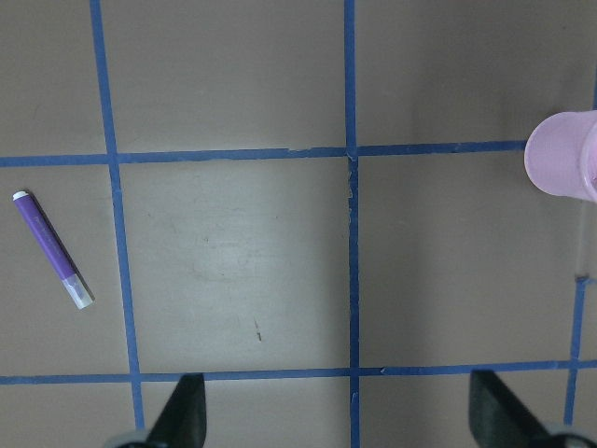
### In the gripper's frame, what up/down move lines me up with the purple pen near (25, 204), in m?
0.047 m up.

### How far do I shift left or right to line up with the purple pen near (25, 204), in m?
0.291 m to the left.

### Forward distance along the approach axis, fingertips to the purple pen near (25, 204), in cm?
27.8 cm.

